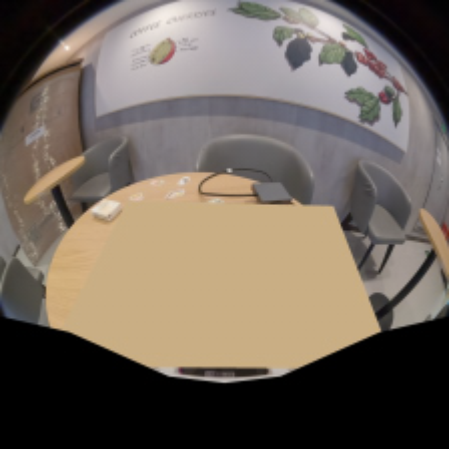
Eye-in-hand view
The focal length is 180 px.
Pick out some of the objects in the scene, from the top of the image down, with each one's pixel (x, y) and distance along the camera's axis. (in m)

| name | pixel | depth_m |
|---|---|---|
| gray chair | [277, 159] | 0.999 |
| gray chair | [105, 171] | 1.429 |
| dark gray tablet | [271, 193] | 0.338 |
| white box | [105, 209] | 0.309 |

